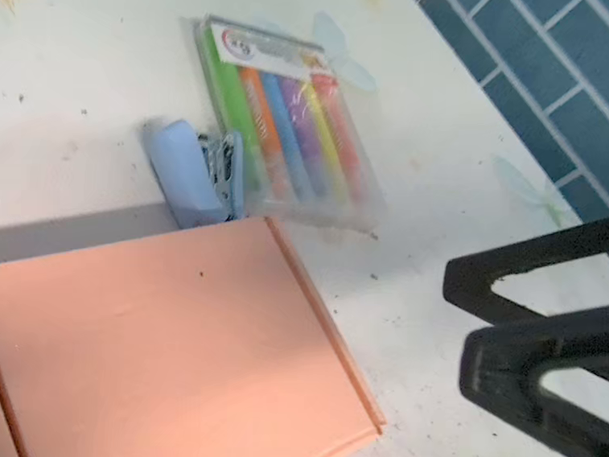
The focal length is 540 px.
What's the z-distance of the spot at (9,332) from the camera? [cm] roughly 15.6 cm
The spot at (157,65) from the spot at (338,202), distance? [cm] roughly 13.9 cm
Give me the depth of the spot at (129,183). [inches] roughly 10.9 in
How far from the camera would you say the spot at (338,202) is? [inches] roughly 14.0 in
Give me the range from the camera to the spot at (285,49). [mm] roughly 403 mm
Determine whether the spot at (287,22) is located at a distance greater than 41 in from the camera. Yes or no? no
